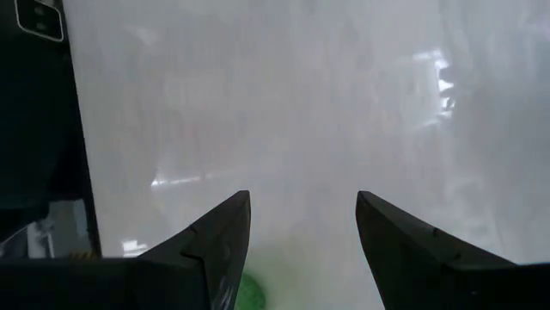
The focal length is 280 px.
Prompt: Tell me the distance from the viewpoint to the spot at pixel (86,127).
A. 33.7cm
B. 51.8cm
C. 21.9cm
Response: A

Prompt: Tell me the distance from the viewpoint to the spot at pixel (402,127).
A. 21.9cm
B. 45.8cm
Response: A

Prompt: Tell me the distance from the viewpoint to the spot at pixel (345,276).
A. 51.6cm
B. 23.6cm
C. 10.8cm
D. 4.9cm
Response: B

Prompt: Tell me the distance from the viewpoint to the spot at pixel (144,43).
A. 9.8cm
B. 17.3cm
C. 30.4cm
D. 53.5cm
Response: C

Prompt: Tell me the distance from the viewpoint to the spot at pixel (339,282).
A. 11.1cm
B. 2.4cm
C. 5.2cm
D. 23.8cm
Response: D

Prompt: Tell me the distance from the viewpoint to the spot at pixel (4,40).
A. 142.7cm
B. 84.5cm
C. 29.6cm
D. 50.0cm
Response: C

